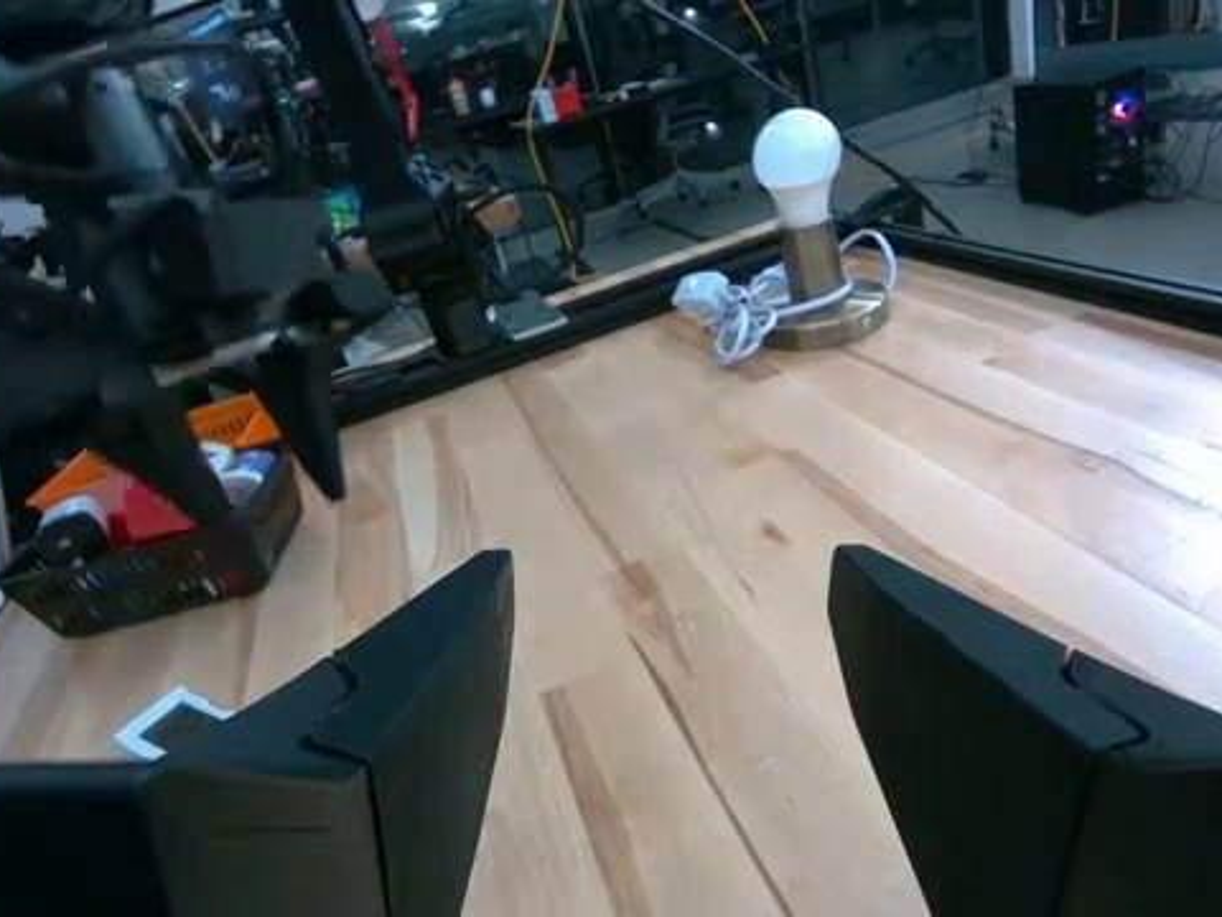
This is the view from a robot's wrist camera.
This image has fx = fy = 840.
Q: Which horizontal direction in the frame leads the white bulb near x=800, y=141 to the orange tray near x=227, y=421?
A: left
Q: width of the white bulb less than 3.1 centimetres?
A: No
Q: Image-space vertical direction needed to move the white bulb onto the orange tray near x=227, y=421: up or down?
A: down
